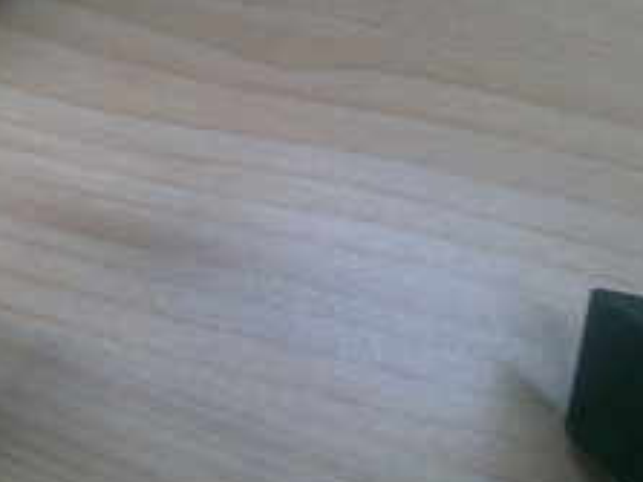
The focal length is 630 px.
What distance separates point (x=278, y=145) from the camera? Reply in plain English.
157mm, roughly.

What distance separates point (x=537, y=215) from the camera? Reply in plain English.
160mm, roughly.

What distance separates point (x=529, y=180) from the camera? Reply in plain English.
165mm, roughly.

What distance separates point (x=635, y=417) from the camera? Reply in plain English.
92mm, roughly.

